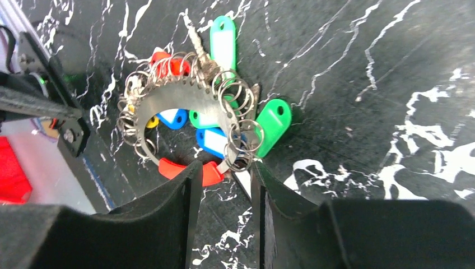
Please provide the x, y, z coordinates, in centimetres, of the red segment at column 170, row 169 in a frame centered at the closed fingertips of the gripper and aligned with the camera (x right, y down, z forward). Answer: (-5.5, 1.3, 7.8)
